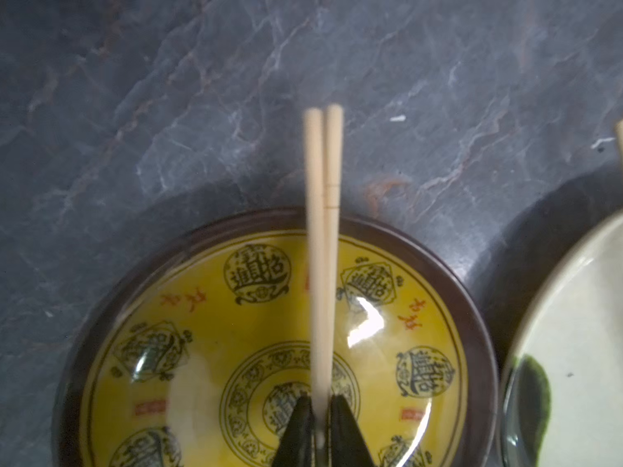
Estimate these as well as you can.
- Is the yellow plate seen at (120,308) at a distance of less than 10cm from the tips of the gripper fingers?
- Yep
